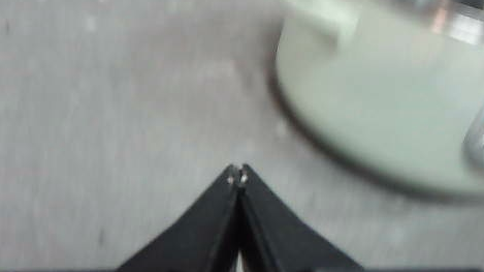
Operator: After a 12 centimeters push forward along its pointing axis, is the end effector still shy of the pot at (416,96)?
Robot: yes
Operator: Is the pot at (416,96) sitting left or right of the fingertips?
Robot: right
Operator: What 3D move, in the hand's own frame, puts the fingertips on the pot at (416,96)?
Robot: right 11.6 centimeters; down 4.2 centimeters; forward 16.8 centimeters
